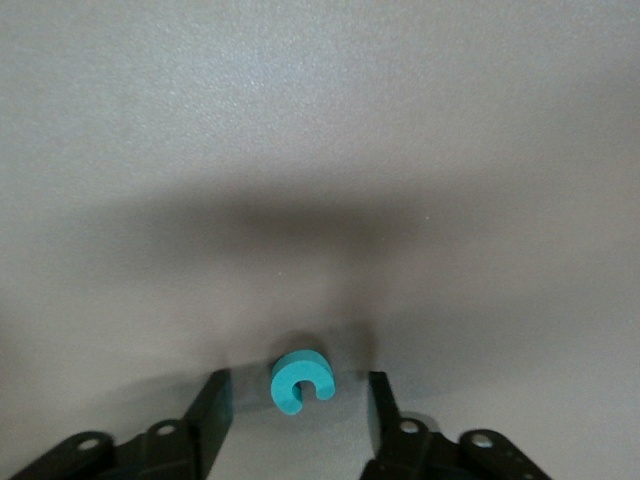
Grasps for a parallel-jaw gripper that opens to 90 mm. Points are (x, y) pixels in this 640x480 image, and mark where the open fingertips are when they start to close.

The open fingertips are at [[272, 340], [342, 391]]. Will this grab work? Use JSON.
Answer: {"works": true}

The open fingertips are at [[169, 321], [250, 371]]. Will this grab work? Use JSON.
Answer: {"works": false, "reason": "misses"}

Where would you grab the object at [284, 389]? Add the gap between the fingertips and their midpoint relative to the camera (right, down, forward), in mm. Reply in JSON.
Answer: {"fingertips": [[245, 378], [358, 365]], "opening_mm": 45, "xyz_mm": [-8, 50, 152]}

